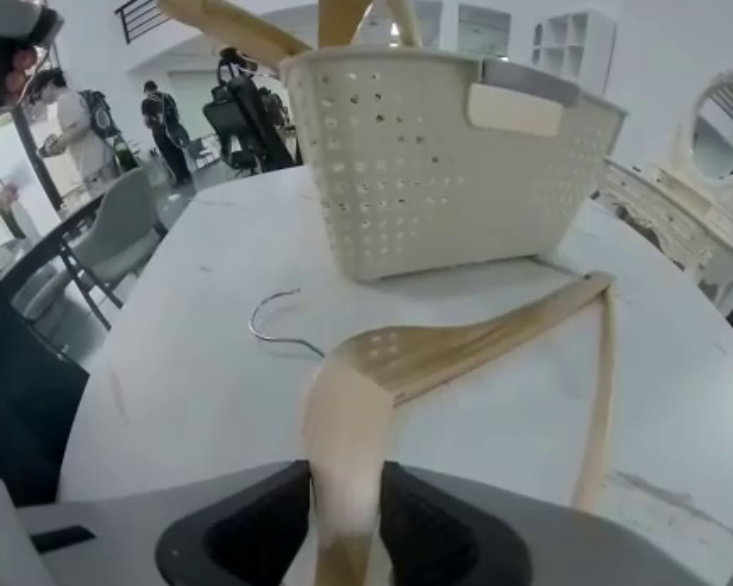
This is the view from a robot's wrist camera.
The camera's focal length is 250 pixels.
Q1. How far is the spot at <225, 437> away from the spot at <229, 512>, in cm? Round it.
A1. approx. 8 cm

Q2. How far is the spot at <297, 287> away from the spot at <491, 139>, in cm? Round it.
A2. approx. 17 cm

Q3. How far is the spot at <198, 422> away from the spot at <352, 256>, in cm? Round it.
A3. approx. 15 cm

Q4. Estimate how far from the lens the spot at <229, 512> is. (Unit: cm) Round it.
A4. approx. 5 cm

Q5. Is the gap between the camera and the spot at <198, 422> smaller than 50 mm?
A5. no

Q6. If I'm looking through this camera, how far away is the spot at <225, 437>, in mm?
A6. approx. 112 mm

